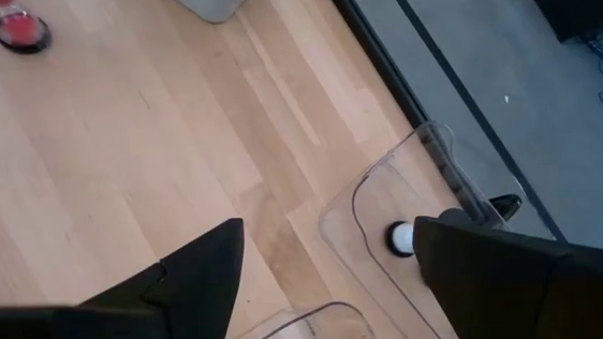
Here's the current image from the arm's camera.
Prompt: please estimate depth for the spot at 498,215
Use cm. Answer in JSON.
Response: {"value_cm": 47.7}

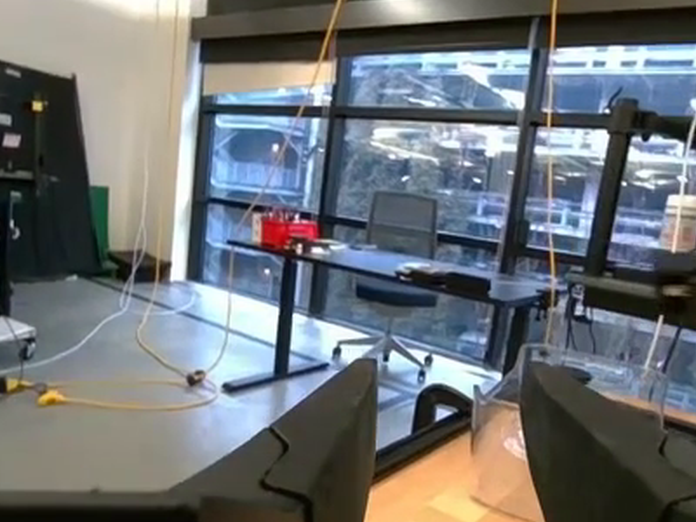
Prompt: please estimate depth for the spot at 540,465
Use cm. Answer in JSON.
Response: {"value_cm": 9.0}

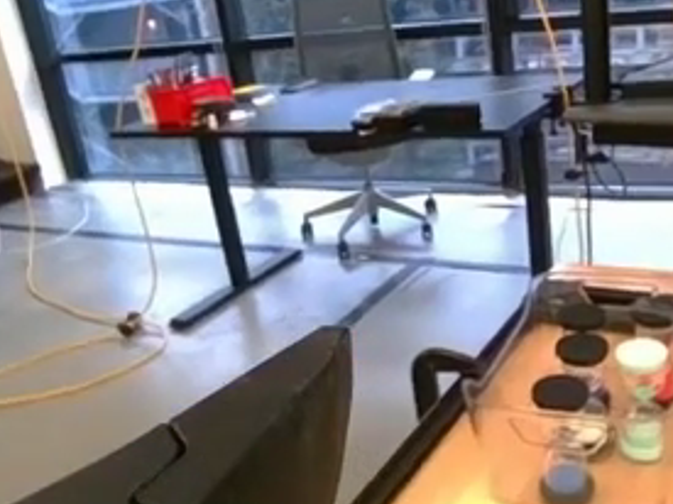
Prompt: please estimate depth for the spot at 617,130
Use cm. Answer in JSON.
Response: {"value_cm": 125.4}

